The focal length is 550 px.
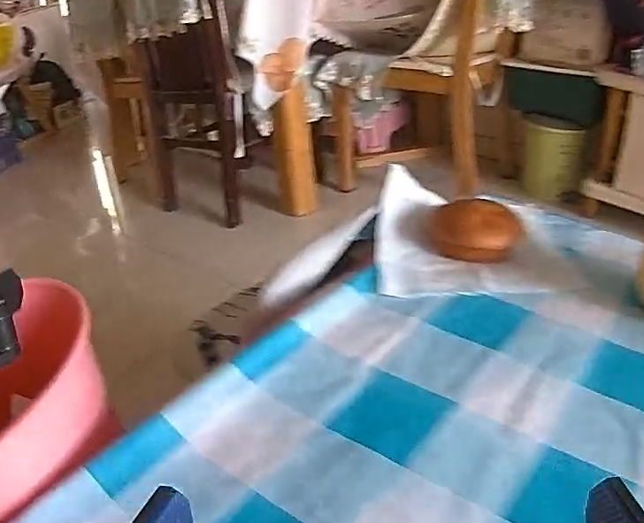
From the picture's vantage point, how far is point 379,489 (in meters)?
0.251

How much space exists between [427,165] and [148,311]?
3.431 ft

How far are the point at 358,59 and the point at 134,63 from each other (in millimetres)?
735

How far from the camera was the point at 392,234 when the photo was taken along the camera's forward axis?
17.80 inches

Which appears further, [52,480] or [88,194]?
[88,194]

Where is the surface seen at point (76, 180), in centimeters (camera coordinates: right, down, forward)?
(-109.2, -38.4, 222.9)

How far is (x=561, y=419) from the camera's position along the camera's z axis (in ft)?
0.911

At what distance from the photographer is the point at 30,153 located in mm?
2845

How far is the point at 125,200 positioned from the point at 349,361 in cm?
175.3

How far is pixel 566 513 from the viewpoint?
224 millimetres

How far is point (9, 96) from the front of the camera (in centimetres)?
275.6

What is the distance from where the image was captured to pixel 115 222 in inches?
68.63

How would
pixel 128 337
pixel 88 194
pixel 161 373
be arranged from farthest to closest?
pixel 88 194 → pixel 128 337 → pixel 161 373

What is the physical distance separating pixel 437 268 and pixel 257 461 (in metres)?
0.222

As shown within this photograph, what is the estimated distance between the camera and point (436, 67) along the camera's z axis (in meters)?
1.343

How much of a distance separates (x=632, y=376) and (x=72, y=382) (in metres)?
0.345

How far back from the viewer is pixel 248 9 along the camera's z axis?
1225mm

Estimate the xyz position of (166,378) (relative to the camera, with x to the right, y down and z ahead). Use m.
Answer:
(-0.318, 0.227, 1.051)

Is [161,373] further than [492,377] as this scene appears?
Yes

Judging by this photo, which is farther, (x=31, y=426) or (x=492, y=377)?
(x=492, y=377)

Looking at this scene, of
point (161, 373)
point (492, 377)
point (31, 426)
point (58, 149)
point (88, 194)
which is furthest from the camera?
point (58, 149)

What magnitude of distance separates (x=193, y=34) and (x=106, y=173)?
1.127m

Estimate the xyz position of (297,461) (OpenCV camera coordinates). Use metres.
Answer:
(-0.014, 0.105, 0.273)
